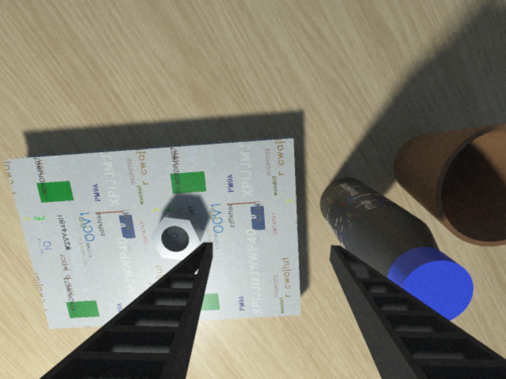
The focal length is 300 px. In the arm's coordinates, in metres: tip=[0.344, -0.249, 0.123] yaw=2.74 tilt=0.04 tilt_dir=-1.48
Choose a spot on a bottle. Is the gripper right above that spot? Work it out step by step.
Bottle: pixel (395, 245)
Spot straight below the gripper: (264, 183)
Error right in the image ≈ 0.060 m
Error up in the image ≈ -0.008 m
Image right, in the arm's axes = (cos(yaw), sin(yaw)) = (cos(2.74), sin(2.74)) = (-0.920, 0.391)
Image up, in the arm's axes = (-sin(yaw), cos(yaw)) = (-0.391, -0.920)
Move = error right × image right + error up × image up = 0.060 × (-0.920, 0.391) + (-0.008) × (-0.391, -0.920) = (-0.052, 0.031) m
Target = tip + move = (0.344, -0.249) + (-0.052, 0.031) = (0.292, -0.218) m
Distance to move = √((-0.052)² + 0.031²) = 0.061 m
Lined up (within 0.02 m)? 0.061 ≥ 0.02, so no
